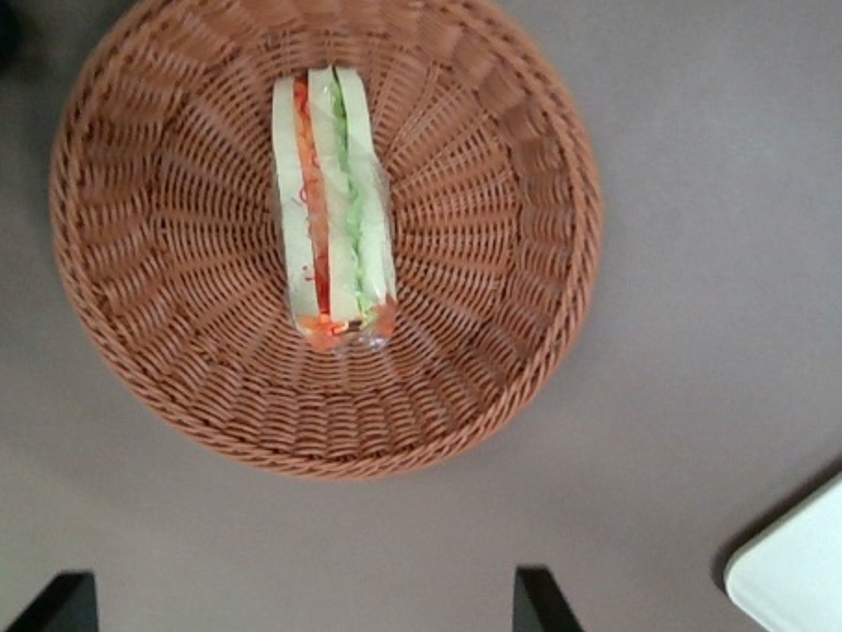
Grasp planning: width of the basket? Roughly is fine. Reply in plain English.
To fit around the basket, the fingers should spread 29 cm.

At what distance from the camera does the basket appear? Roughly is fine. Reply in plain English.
The image puts the basket at a depth of 42 cm.

